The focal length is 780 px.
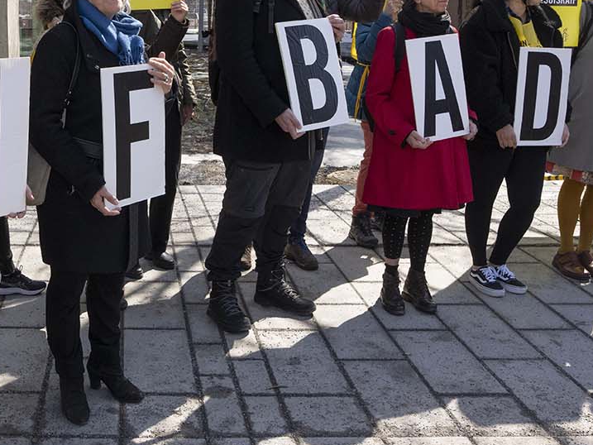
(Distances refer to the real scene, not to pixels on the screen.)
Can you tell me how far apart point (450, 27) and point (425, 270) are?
1.74 metres

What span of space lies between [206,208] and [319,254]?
1.49 metres

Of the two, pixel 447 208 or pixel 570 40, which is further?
pixel 570 40

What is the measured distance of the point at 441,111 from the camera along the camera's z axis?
474cm

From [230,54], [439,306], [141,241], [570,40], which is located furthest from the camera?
[570,40]

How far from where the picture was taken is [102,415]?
3.46m

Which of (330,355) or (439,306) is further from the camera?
(439,306)

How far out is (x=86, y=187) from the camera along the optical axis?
10.1ft

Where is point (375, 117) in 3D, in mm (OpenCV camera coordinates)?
(436, -626, 4788)

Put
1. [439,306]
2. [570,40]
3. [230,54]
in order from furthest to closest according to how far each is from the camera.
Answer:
[570,40] > [439,306] > [230,54]

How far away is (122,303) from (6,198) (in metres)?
0.83

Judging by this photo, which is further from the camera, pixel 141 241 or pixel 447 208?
pixel 447 208

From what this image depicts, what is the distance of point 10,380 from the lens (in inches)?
145

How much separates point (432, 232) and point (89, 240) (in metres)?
3.99

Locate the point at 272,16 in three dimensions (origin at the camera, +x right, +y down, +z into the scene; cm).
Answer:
(-14, -110, 418)

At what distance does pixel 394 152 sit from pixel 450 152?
33 cm

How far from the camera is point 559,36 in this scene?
5.41 meters

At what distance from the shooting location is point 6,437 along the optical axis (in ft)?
10.4

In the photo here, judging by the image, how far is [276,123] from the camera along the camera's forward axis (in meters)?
4.21

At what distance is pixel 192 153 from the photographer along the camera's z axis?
390 inches

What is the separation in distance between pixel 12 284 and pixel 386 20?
3474 mm

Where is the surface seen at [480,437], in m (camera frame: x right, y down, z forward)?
(0.76, 0.93, 3.62)

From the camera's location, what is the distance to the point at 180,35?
550cm
